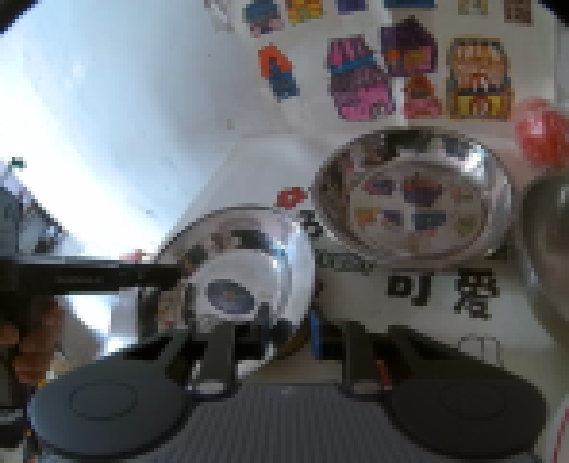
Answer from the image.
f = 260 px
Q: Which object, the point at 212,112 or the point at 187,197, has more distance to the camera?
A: point at 187,197
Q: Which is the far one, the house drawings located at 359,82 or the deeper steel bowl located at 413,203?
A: house drawings
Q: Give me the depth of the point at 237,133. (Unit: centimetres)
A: 39.3
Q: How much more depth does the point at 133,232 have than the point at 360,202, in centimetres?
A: 84.6
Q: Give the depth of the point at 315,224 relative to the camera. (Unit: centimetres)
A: 22.5
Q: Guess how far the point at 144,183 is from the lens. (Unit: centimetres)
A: 65.3
